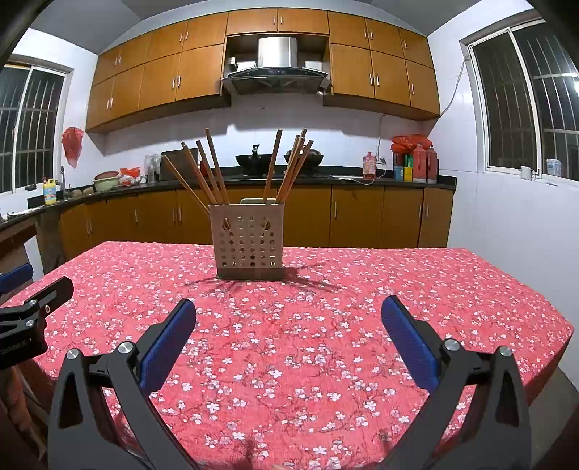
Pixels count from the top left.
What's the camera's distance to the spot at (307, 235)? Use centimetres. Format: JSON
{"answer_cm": 161.4}
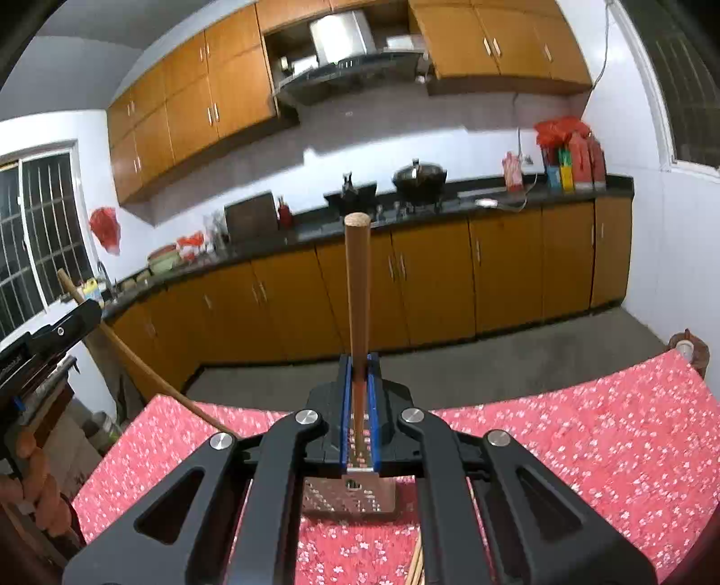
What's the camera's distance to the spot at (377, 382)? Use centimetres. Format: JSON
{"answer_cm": 9.7}
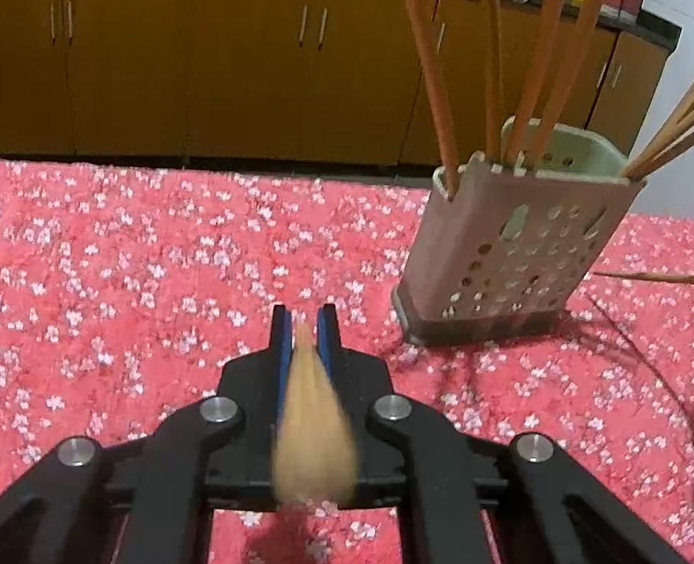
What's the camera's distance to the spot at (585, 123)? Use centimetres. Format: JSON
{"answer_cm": 162.0}
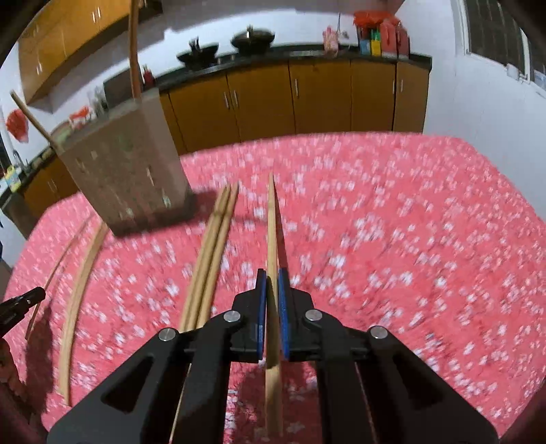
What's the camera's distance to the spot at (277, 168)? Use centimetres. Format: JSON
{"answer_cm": 28.1}
